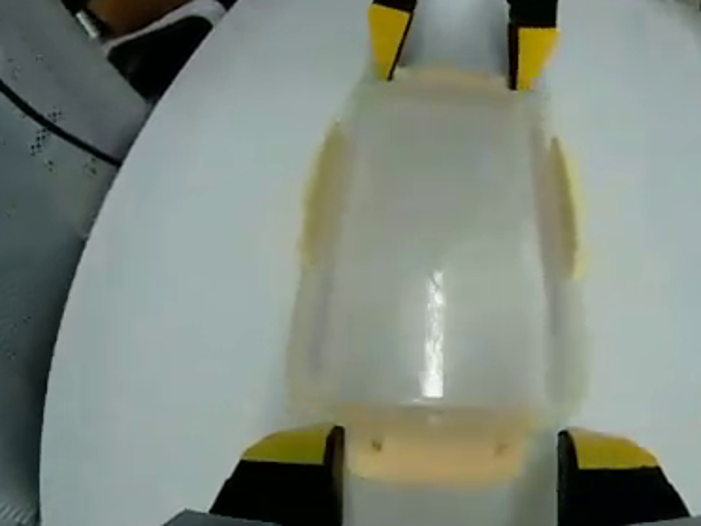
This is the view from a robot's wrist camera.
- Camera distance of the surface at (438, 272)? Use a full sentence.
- The distance between the lens and the surface at (438, 272) is 16.1 cm.
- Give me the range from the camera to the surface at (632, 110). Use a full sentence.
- The estimated depth of the surface at (632, 110) from the camera is 19.4 cm.
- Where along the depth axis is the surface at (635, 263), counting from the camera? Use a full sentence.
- The range from the camera to the surface at (635, 263) is 14.9 cm.
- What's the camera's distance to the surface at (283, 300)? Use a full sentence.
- The distance from the camera to the surface at (283, 300) is 16.4 cm.
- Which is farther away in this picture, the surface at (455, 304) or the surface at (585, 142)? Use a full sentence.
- Seen from the camera, of the surface at (455, 304) and the surface at (585, 142) the further one is the surface at (585, 142).
